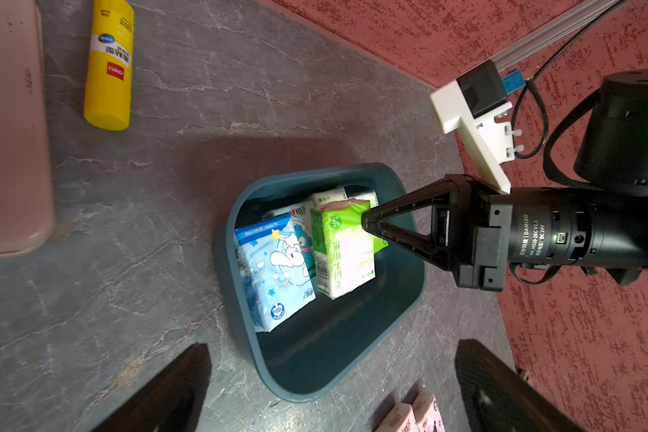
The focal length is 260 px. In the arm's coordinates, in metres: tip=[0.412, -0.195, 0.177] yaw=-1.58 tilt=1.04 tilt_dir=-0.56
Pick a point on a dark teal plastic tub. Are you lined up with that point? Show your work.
Dark teal plastic tub: pixel (302, 357)
Spot straight below the gripper: (199, 330)
Gap right in the picture: about 0.090 m
Gap up in the picture: about -0.025 m
Picture right, in the arm's axes = (cos(yaw), sin(yaw)) = (cos(-1.58), sin(-1.58)) = (-0.009, -1.000)
Picture up, in the arm's axes = (-sin(yaw), cos(yaw)) = (1.000, -0.009)
Move = gap right * picture right + gap up * picture up = 0.090 * (-0.009, -1.000) + (-0.025) * (1.000, -0.009) = (-0.026, -0.090) m
Goal = tip + move = (0.412, -0.195) + (-0.026, -0.090) = (0.386, -0.285) m
Distance to move = sqrt((-0.026)^2 + (-0.090)^2) = 0.094 m
Lined up (within 0.02 m)? 0.094 >= 0.02, so no
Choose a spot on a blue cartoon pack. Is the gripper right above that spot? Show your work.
Blue cartoon pack: pixel (279, 291)
Spot straight below the gripper: (199, 330)
Gap right in the picture: about 0.033 m
Gap up in the picture: about 0.026 m
Picture right, in the arm's axes = (cos(yaw), sin(yaw)) = (cos(-1.58), sin(-1.58)) = (-0.009, -1.000)
Picture up, in the arm's axes = (-sin(yaw), cos(yaw)) = (1.000, -0.009)
Move = gap right * picture right + gap up * picture up = 0.033 * (-0.009, -1.000) + 0.026 * (1.000, -0.009) = (0.026, -0.033) m
Goal = tip + move = (0.412, -0.195) + (0.026, -0.033) = (0.438, -0.228) m
Distance to move = sqrt(0.026^2 + (-0.033)^2) = 0.042 m
Lined up (within 0.02 m)? 0.042 >= 0.02, so no
